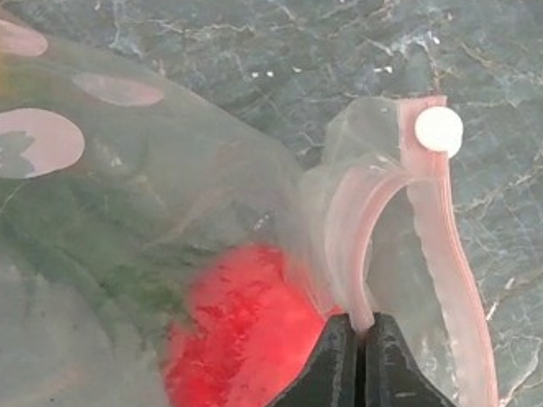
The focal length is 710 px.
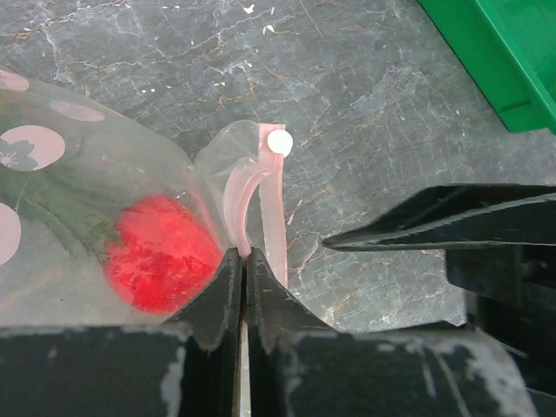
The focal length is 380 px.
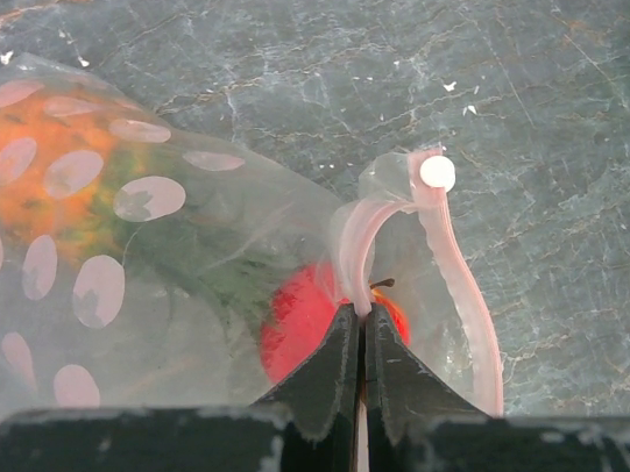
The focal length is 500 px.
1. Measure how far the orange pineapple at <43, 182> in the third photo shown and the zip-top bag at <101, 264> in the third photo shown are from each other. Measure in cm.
5.7
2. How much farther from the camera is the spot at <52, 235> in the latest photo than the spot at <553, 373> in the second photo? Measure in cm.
12.0
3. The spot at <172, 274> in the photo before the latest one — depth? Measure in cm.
26.1
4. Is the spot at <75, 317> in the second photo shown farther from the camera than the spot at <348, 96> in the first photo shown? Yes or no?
no
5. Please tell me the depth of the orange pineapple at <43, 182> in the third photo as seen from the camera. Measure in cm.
29.9
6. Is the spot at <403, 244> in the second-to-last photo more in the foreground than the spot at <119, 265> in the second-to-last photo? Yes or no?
yes
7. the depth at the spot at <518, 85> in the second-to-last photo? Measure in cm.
38.6
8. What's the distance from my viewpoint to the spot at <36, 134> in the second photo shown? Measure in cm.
26.5
